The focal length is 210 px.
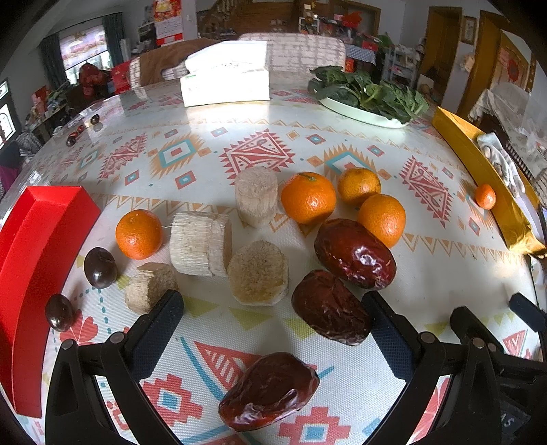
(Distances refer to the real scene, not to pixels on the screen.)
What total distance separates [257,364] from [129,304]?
0.232 feet

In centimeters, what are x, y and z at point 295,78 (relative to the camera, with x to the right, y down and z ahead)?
(5.2, -34.6, 38.7)

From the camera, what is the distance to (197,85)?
24.8cm

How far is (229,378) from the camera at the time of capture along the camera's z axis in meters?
0.09

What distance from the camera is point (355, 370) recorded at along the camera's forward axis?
3.47 inches

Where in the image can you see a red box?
(38, 240)

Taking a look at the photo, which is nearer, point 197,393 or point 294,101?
point 197,393

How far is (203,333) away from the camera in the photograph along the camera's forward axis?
101mm

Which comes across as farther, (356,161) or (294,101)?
(294,101)

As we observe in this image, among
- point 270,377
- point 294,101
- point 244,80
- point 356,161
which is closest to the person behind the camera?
point 270,377

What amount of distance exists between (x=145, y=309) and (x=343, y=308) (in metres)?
0.09

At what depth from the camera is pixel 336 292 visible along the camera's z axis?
3.56 inches

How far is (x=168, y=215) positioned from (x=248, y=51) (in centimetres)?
28.3

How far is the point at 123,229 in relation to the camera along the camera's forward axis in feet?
0.35

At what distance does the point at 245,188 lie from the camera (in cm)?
12.4

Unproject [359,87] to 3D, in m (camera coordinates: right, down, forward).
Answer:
(0.127, -0.210, 0.236)

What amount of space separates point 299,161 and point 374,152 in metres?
0.09

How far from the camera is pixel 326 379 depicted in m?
0.09
